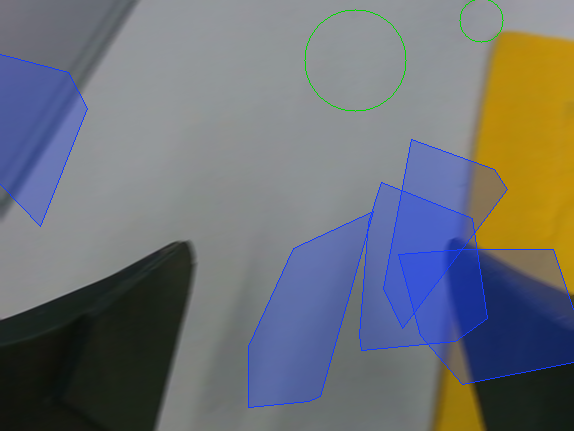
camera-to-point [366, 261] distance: 22.6 cm
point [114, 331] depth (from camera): 9.8 cm
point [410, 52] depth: 27.9 cm
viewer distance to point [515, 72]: 25.5 cm
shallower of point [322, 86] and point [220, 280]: point [220, 280]
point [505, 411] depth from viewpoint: 10.1 cm
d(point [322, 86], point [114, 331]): 22.1 cm
